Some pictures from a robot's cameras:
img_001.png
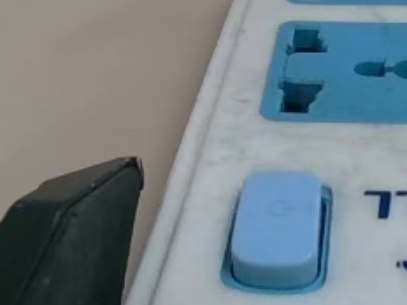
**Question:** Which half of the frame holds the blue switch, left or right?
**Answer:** Right

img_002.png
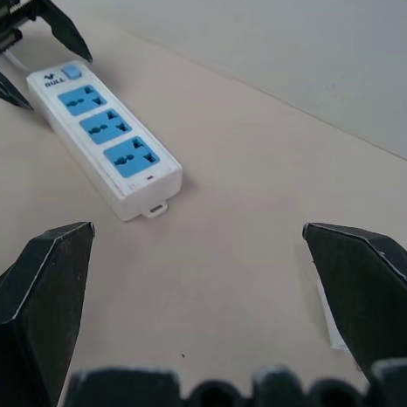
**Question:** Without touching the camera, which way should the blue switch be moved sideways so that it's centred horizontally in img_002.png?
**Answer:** Right

